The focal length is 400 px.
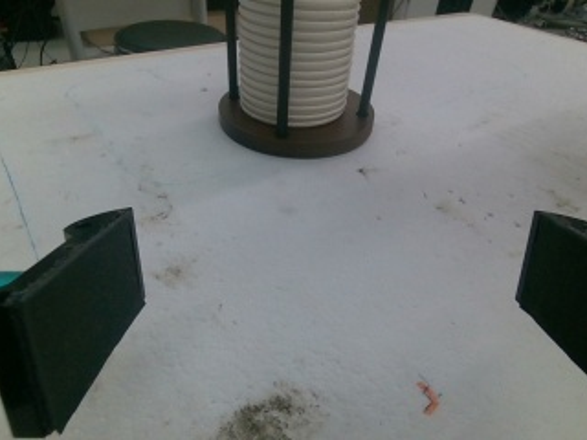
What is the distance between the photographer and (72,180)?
0.213 meters

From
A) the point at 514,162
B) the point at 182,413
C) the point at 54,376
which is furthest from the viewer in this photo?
the point at 514,162

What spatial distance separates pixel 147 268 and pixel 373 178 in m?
0.135

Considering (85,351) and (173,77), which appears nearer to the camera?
(85,351)

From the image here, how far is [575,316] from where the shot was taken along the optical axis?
80mm

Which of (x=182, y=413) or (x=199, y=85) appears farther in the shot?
(x=199, y=85)

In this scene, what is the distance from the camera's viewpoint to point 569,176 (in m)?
0.254

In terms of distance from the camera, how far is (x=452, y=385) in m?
0.137

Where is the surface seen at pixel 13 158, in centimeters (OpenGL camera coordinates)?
(-15.9, 3.5, -22.5)

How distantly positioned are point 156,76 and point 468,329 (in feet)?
0.999

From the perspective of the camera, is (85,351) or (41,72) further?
(41,72)

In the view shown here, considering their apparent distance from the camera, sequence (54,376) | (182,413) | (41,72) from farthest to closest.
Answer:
1. (41,72)
2. (182,413)
3. (54,376)

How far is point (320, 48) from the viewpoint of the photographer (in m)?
0.224

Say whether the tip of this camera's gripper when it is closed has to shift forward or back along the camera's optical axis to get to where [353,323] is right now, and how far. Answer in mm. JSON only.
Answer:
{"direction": "forward", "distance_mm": 40}

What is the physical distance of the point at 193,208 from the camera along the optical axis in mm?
201

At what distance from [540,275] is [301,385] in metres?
0.080

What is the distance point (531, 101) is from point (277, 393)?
35.1 centimetres

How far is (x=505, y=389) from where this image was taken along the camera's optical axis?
137 millimetres

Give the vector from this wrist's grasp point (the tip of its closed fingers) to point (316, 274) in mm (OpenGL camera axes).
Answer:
(0, -16, -59)

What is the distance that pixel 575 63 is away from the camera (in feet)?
1.504

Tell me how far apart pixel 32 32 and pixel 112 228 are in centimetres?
244.0

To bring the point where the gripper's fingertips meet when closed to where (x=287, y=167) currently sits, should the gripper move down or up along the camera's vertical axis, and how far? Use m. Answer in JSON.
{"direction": "up", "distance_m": 0.038}

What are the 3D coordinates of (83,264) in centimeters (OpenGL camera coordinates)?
(-3.7, -0.8, -7.0)

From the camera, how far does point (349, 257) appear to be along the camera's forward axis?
7.14 inches

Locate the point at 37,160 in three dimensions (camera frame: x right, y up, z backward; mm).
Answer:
(-146, 34, -225)

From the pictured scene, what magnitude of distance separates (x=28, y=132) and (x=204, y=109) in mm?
113

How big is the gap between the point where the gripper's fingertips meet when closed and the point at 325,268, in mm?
64
